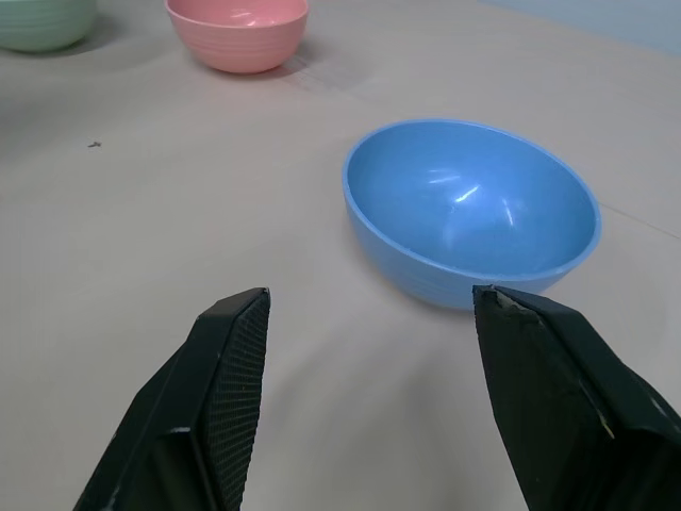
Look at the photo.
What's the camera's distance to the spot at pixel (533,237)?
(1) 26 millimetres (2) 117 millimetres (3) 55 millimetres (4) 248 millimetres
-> 4
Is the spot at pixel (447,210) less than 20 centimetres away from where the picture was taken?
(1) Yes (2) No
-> 2
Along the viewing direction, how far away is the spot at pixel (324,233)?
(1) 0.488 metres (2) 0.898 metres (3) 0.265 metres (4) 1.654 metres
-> 3
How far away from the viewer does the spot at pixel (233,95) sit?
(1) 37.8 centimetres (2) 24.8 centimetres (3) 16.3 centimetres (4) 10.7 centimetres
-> 1
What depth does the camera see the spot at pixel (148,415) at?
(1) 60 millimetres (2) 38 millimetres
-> 1
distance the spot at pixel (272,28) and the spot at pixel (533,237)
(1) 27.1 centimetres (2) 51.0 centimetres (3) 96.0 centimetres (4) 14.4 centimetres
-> 1
